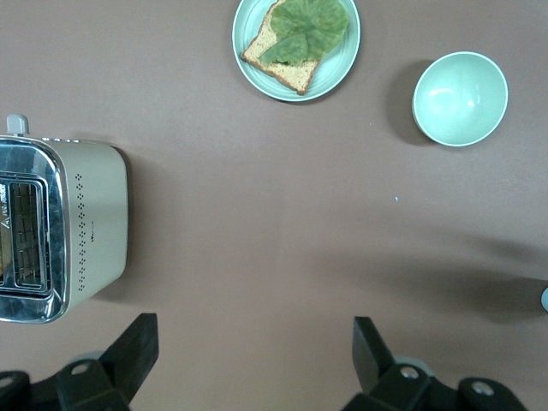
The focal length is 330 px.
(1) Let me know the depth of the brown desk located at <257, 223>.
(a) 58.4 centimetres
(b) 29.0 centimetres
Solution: (a) 58.4 centimetres
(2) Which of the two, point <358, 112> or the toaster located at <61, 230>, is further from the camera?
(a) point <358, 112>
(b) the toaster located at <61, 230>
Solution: (a) point <358, 112>
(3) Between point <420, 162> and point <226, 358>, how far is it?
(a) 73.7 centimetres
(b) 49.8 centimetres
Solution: (b) 49.8 centimetres
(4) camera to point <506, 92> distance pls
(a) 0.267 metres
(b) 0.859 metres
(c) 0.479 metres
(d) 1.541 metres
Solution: (c) 0.479 metres
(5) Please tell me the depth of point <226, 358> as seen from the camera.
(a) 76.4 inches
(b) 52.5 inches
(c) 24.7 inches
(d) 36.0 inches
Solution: (c) 24.7 inches
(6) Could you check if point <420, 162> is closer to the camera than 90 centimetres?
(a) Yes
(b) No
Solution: (a) Yes
